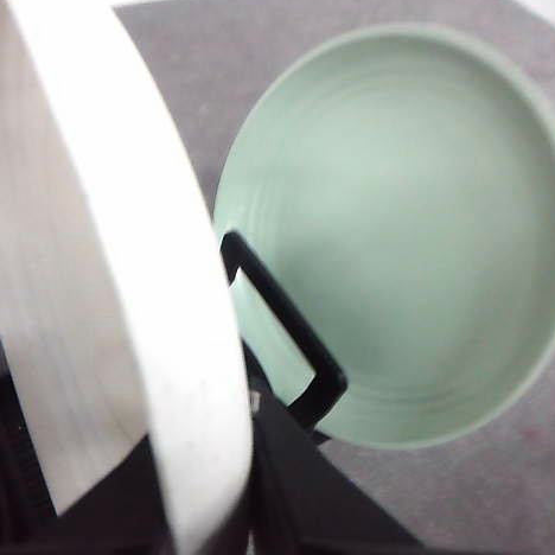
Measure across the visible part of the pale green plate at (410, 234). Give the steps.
Real span ≈ 19.0 cm
Opposite edges: (321, 46), (506, 408)
Span in pixels = √((506 - 321)² + (408 - 46)²) = 407 px
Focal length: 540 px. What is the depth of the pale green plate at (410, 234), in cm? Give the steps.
Distance from the camera = focal length · real span / span in pixels = 540 · 19.0 / 407 = 25.2 cm
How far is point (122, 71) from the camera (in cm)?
7.4
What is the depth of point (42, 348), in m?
0.221
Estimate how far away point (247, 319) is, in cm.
32.5
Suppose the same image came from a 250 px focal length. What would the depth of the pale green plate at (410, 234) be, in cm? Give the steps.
Distance from the camera = focal length · real span / span in pixels = 250 · 19.0 / 407 = 11.7 cm
